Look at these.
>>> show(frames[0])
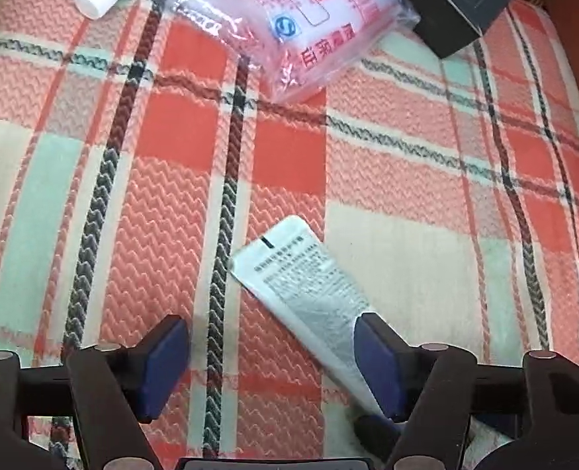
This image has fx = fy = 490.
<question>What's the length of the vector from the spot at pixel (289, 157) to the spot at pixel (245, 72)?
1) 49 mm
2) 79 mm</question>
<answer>1) 49 mm</answer>
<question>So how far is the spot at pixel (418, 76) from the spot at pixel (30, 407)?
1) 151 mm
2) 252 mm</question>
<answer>2) 252 mm</answer>
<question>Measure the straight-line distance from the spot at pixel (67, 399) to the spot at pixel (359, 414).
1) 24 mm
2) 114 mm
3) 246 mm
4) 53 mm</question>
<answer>2) 114 mm</answer>
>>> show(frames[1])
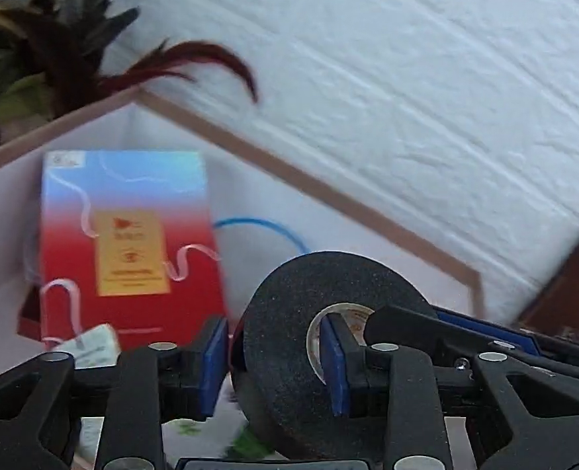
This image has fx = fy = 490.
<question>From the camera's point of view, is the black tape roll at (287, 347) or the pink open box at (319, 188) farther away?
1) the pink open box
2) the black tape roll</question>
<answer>1) the pink open box</answer>
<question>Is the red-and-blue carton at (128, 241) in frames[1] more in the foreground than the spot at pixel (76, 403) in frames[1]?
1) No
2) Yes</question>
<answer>1) No</answer>
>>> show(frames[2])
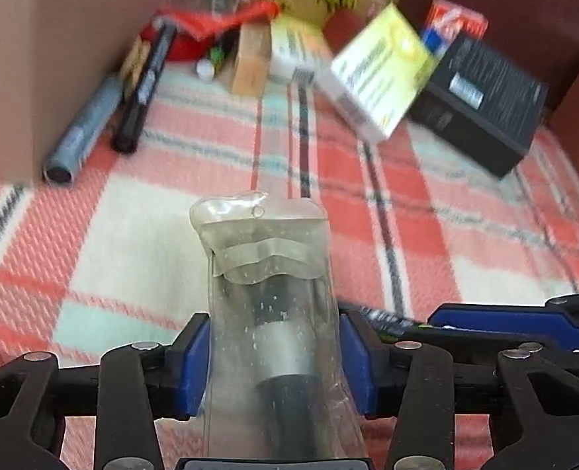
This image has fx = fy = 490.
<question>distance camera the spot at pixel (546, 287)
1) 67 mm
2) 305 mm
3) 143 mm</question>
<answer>2) 305 mm</answer>
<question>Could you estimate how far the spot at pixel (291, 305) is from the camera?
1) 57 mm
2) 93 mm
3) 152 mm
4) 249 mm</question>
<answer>3) 152 mm</answer>
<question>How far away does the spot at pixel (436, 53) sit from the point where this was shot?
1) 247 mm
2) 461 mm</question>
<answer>2) 461 mm</answer>
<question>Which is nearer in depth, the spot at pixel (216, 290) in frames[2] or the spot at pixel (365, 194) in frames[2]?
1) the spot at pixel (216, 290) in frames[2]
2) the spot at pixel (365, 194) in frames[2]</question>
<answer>1) the spot at pixel (216, 290) in frames[2]</answer>
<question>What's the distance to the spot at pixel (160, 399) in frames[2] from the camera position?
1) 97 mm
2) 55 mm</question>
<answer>1) 97 mm</answer>
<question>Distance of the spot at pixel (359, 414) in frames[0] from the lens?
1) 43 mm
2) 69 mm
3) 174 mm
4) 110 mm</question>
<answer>3) 174 mm</answer>
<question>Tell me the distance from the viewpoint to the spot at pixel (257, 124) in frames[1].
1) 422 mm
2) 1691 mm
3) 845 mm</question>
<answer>1) 422 mm</answer>
